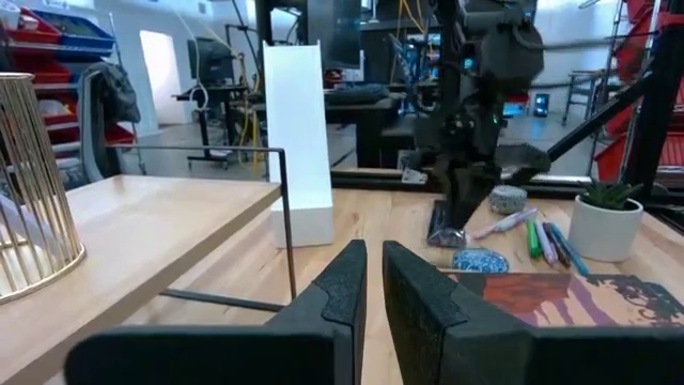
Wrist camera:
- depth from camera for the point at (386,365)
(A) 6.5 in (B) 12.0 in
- B
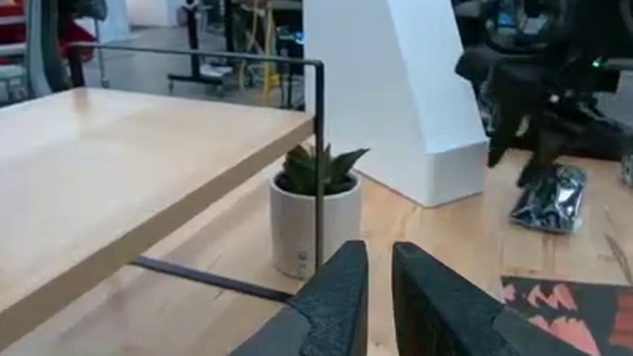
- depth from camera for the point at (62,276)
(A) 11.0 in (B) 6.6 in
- B
